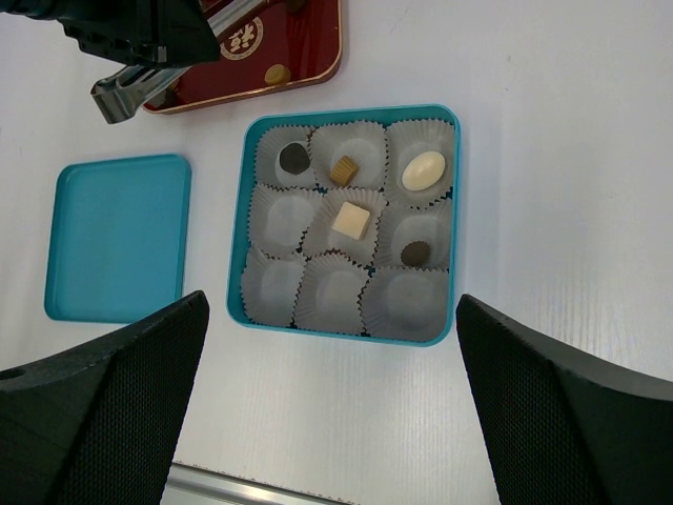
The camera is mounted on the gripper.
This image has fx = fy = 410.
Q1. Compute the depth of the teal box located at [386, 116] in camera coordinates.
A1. 341 mm

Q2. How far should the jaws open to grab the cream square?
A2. 28 mm

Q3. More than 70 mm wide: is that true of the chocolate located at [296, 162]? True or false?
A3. False

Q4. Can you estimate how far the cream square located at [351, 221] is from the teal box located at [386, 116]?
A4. 92 mm

